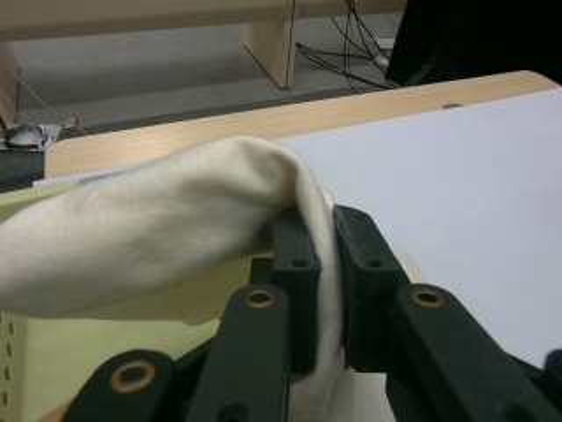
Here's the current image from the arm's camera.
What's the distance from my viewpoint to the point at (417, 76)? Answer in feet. 5.2
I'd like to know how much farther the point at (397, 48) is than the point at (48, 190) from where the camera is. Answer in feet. 4.3
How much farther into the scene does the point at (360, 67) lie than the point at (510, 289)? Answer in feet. 5.6
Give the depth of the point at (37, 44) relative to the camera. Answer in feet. 6.9
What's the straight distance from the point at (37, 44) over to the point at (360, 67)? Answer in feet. 5.8
